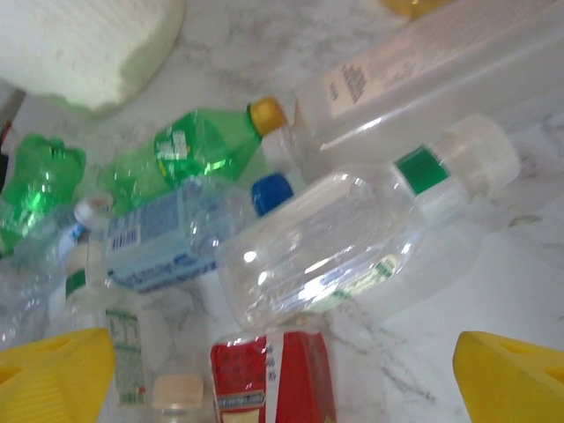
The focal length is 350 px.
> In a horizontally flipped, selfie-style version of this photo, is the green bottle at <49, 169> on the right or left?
right
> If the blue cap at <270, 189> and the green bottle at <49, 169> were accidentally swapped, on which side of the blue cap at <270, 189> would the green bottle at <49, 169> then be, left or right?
right
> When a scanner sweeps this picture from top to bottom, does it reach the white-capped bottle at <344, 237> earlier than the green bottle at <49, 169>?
no
